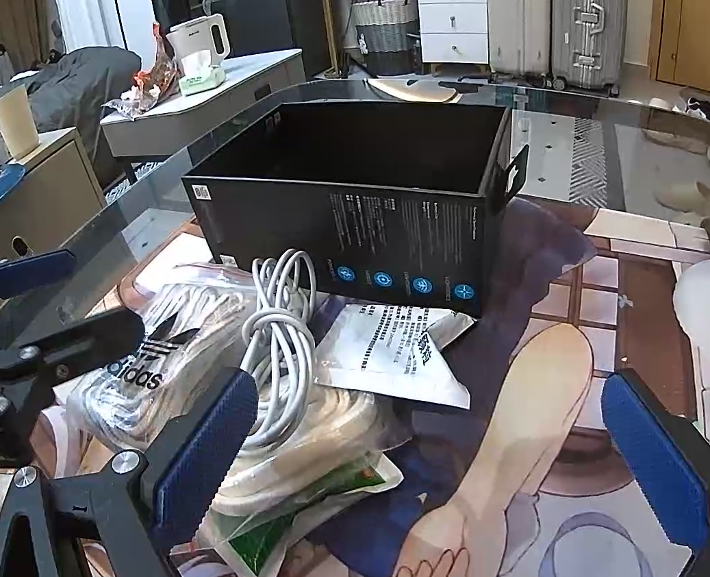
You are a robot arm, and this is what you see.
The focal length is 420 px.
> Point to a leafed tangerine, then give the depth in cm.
leafed tangerine not found
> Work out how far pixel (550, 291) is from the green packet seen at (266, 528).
approximately 18.6 cm
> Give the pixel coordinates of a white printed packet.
(402, 351)
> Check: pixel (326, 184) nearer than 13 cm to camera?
nope
